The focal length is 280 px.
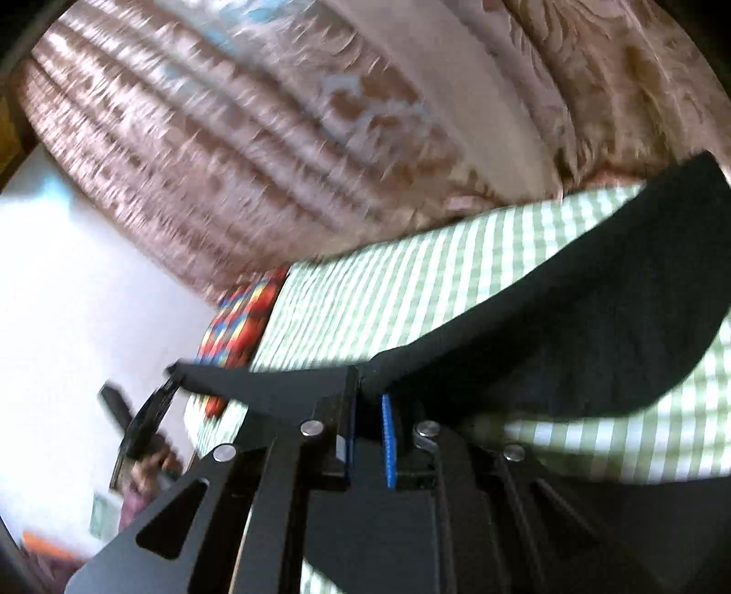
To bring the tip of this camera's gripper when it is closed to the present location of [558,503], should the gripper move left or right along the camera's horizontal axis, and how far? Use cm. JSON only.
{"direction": "right", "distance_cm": 4.6}

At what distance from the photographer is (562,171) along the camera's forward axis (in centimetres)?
25.3

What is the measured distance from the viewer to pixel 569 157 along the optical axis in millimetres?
231

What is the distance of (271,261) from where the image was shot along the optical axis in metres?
0.747

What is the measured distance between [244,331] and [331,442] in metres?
0.628

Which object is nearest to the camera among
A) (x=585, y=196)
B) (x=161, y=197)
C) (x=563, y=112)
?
(x=563, y=112)

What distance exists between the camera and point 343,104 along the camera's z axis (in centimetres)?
25.8

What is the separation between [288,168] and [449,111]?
247mm

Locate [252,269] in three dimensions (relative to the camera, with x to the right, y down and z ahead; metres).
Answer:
(-0.340, -0.113, 0.801)

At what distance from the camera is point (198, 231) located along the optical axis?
0.667m

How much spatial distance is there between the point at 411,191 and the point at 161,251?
89.6cm

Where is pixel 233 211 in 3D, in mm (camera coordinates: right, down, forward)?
(-266, -192, 504)

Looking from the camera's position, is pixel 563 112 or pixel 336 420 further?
pixel 563 112

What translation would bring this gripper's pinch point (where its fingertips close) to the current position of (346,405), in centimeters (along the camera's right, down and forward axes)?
(-0.7, -0.3, -3.8)

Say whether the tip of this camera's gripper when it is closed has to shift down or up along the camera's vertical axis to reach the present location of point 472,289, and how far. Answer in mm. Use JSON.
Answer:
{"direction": "up", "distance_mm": 58}

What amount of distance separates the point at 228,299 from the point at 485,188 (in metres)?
0.897

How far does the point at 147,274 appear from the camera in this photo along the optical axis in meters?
1.442

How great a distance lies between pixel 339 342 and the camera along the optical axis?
44.8 cm

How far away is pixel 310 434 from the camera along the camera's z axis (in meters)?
0.074

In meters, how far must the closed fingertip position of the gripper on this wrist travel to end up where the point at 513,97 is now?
0.286

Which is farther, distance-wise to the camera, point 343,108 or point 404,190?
point 404,190

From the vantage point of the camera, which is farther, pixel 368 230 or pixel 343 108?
pixel 368 230

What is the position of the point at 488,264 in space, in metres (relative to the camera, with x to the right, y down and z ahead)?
(0.155, -0.053, 0.327)

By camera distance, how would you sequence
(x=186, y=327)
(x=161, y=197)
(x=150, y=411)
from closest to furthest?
(x=150, y=411) → (x=161, y=197) → (x=186, y=327)

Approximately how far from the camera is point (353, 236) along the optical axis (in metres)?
0.517

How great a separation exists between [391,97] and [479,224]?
0.224 metres

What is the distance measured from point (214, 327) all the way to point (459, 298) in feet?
2.723
